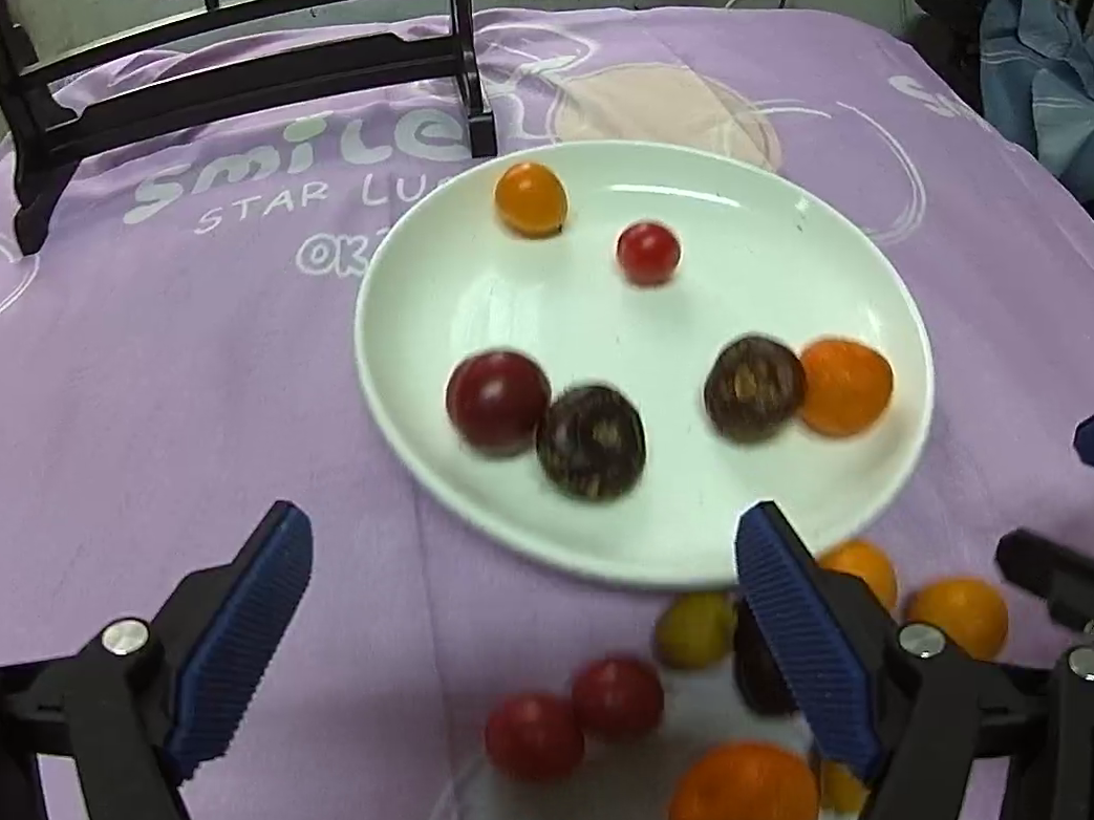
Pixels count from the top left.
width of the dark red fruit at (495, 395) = 36 mm
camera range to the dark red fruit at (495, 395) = 228 mm
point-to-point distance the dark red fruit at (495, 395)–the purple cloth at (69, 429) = 215 mm
